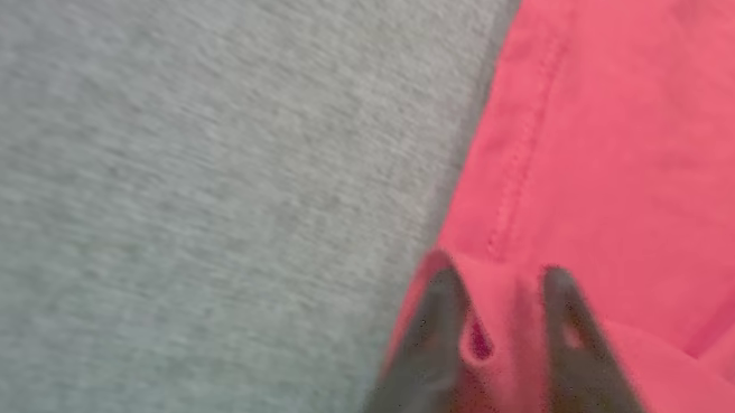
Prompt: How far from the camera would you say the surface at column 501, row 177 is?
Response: About 12.3 centimeters.

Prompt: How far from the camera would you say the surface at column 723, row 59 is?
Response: About 16.6 centimeters.

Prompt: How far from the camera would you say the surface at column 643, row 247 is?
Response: About 13.6 centimeters.

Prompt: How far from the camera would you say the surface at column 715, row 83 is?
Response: About 16.1 centimeters.

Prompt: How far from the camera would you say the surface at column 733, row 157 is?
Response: About 15.6 centimeters.

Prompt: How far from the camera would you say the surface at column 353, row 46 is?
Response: About 12.4 centimeters.

